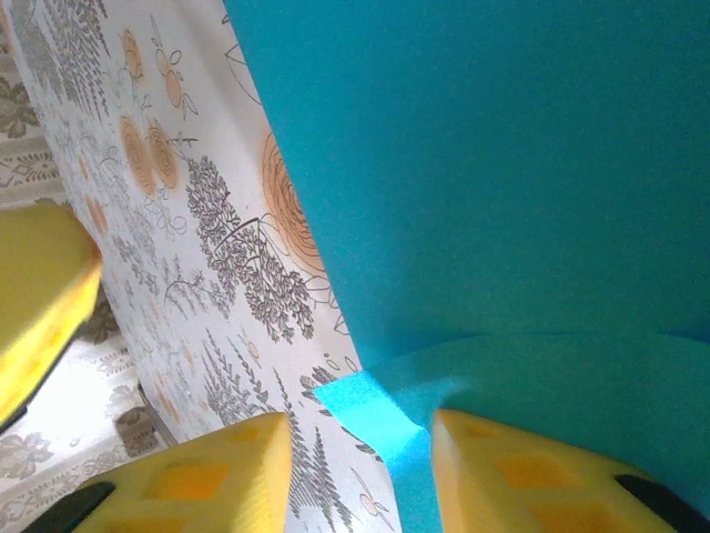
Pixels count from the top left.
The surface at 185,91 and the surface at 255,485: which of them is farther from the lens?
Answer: the surface at 185,91
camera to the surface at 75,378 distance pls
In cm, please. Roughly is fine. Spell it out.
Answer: fifty-nine centimetres
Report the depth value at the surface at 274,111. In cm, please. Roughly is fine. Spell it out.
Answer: eleven centimetres
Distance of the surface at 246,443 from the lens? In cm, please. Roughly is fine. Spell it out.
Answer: eight centimetres
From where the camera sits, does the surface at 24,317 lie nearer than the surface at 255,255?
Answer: yep
